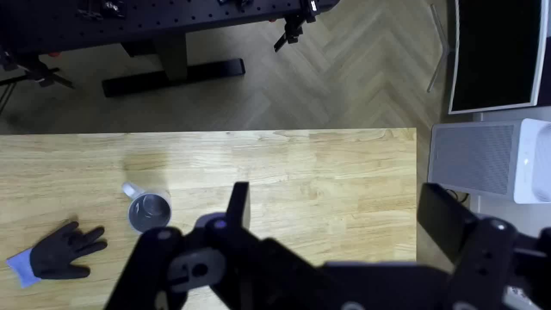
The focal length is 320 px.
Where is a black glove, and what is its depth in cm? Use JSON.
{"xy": [65, 254], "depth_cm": 68.8}
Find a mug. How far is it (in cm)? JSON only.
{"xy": [149, 212], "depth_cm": 72.9}
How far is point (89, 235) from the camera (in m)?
0.705
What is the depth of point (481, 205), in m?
1.859
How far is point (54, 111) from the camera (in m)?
1.302
